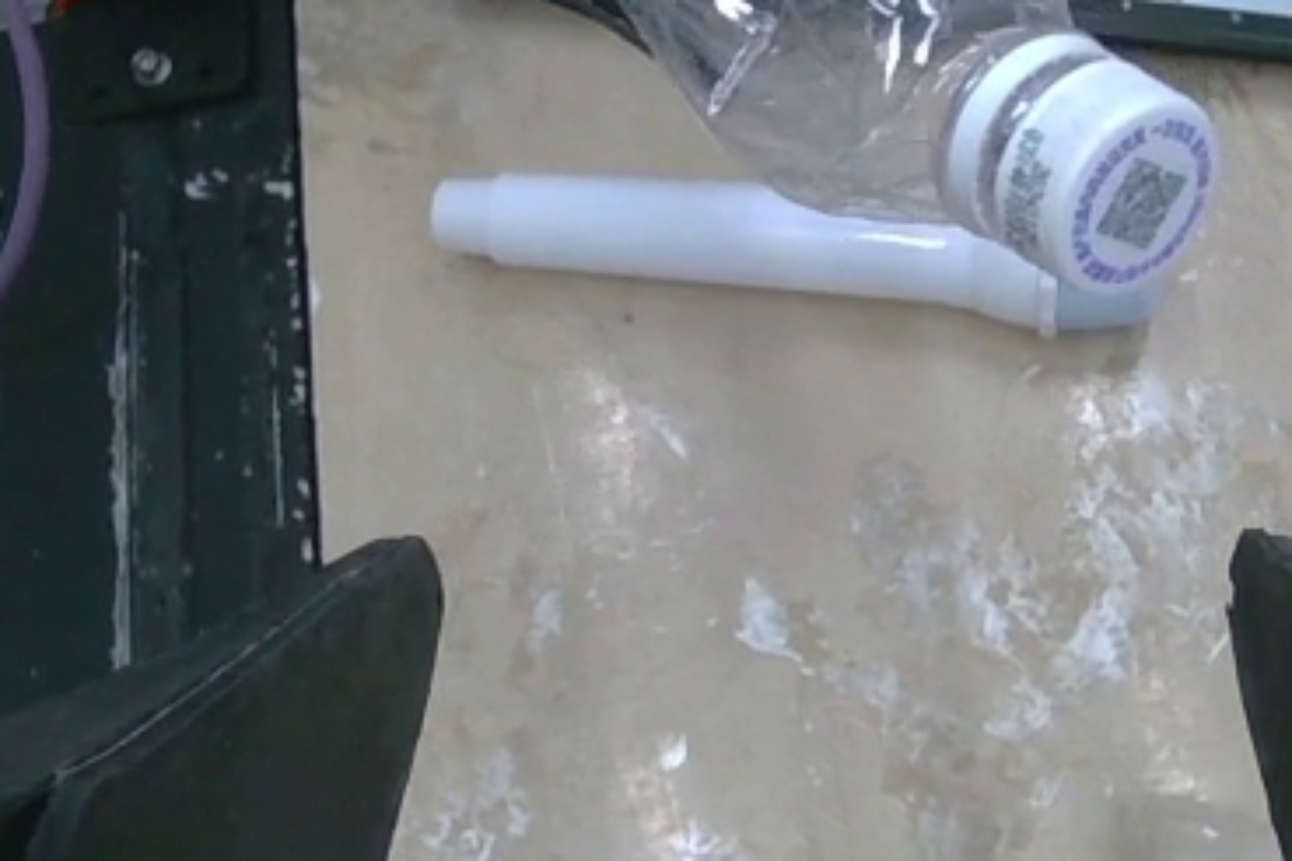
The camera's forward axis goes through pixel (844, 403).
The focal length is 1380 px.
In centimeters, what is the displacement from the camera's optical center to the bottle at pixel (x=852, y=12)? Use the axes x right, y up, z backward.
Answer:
(0.1, 5.7, -20.2)
